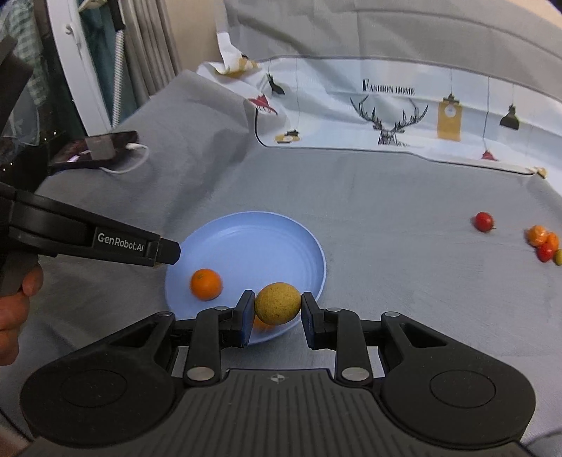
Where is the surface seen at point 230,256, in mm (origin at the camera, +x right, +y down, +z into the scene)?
(-65, 27, 351)

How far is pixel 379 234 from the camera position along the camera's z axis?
0.361 m

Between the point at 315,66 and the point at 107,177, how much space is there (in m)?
0.515

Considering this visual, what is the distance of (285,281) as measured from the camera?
0.315m

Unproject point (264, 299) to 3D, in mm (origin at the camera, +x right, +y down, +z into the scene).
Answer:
(-8, 32, 132)

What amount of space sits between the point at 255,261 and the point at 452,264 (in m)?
0.272

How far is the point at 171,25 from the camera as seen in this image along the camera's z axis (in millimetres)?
728

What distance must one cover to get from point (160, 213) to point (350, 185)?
31.6cm

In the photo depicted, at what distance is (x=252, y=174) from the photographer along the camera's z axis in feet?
1.641

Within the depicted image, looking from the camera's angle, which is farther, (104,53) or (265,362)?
(104,53)

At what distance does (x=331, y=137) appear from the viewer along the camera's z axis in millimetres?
577

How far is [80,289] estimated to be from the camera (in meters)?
0.234

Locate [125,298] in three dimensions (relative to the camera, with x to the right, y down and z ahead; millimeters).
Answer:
(-189, 77, 278)

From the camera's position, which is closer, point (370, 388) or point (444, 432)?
point (444, 432)

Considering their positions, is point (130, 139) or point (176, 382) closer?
point (176, 382)

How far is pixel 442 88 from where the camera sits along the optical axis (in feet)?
1.465

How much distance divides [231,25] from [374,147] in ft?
1.505

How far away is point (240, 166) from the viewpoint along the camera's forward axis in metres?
0.514

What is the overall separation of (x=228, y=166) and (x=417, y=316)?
405 millimetres

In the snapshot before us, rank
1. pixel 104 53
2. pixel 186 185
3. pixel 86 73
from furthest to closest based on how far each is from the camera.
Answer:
pixel 86 73 → pixel 104 53 → pixel 186 185

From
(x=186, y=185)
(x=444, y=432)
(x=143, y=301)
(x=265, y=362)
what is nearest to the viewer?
(x=444, y=432)

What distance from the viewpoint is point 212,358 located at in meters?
0.064

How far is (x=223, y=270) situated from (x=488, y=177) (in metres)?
0.533
